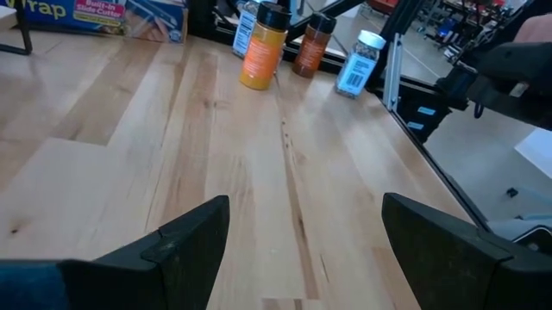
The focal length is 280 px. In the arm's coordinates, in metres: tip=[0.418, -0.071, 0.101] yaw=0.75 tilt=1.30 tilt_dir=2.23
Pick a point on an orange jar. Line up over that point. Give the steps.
Orange jar: at (261, 47)
Spot straight below the gripper: below the image
Error right in the image ≈ -0.024 m
Error up in the image ≈ 0.316 m
Image right, in the arm's axes = (cos(yaw), sin(yaw)) = (cos(0.75), sin(0.75)) = (0.732, 0.682)
Image up, in the arm's axes = (-sin(yaw), cos(yaw)) = (-0.682, 0.732)
Move = error right * image right + error up * image up = -0.024 * (0.732, 0.682) + 0.316 * (-0.682, 0.732) = (-0.233, 0.215) m
Goal = tip + move = (0.418, -0.071) + (-0.233, 0.215) = (0.185, 0.144) m
Length of the move = sqrt((-0.233)^2 + 0.215^2) = 0.317 m
Lined up already (within 0.02 m)? 0.317 >= 0.02, so no
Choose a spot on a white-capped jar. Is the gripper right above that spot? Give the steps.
White-capped jar: at (356, 65)
Spot straight below the gripper: below the image
Error right in the image ≈ 0.137 m
Error up in the image ≈ 0.392 m
Image right, in the arm's axes = (cos(yaw), sin(yaw)) = (cos(0.75), sin(0.75)) = (0.732, 0.682)
Image up, in the arm's axes = (-sin(yaw), cos(yaw)) = (-0.682, 0.732)
Move = error right * image right + error up * image up = 0.137 * (0.732, 0.682) + 0.392 * (-0.682, 0.732) = (-0.167, 0.380) m
Goal = tip + move = (0.418, -0.071) + (-0.167, 0.380) = (0.251, 0.309) m
Length of the move = sqrt((-0.167)^2 + 0.380^2) = 0.415 m
Lined up (within 0.02 m)? 0.415 >= 0.02, so no
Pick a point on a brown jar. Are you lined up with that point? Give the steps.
Brown jar: at (313, 46)
Spot straight below the gripper: below the image
Error right in the image ≈ 0.063 m
Error up in the image ≈ 0.425 m
Image right, in the arm's axes = (cos(yaw), sin(yaw)) = (cos(0.75), sin(0.75)) = (0.732, 0.682)
Image up, in the arm's axes = (-sin(yaw), cos(yaw)) = (-0.682, 0.732)
Move = error right * image right + error up * image up = 0.063 * (0.732, 0.682) + 0.425 * (-0.682, 0.732) = (-0.244, 0.354) m
Goal = tip + move = (0.418, -0.071) + (-0.244, 0.354) = (0.174, 0.283) m
Length of the move = sqrt((-0.244)^2 + 0.354^2) = 0.430 m
Lined up (within 0.02 m)? 0.430 >= 0.02, so no
